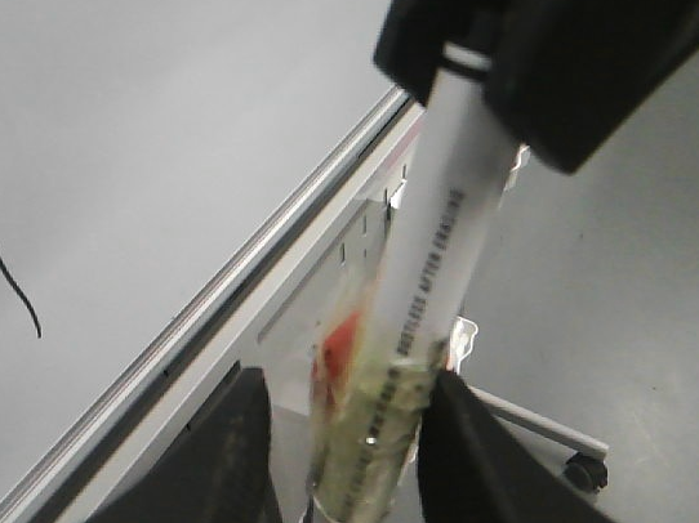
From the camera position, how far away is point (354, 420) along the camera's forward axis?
107mm

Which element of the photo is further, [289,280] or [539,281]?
[539,281]

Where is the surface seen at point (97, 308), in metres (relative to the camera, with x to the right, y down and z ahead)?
(-0.110, 0.020, 0.280)

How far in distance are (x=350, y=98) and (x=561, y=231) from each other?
1.301 metres

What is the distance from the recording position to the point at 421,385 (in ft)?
0.335

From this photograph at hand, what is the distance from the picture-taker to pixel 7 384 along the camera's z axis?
25.0 centimetres

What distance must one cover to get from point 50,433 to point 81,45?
6.49 inches

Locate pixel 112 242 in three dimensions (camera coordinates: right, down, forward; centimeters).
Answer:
(-10.2, -0.8, 27.4)

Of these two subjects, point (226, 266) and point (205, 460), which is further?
point (226, 266)

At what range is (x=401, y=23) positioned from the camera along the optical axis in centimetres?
8.7

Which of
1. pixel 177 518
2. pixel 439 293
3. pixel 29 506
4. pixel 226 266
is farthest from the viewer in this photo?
pixel 226 266

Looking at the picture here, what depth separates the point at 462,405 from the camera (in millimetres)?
101

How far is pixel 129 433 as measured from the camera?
34.7 centimetres

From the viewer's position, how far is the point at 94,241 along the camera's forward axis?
26.4 cm

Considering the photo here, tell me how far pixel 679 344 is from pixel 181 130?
4.462 ft

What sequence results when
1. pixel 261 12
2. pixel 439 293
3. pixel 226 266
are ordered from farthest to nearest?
pixel 226 266, pixel 261 12, pixel 439 293

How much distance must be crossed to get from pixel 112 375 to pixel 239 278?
92mm

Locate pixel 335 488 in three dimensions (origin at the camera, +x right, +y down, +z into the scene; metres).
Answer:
(-0.002, 0.040, 0.116)

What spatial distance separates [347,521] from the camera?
4.69 inches

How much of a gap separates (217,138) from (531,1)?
0.256 meters

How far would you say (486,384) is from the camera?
1329 millimetres

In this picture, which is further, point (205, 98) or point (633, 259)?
point (633, 259)
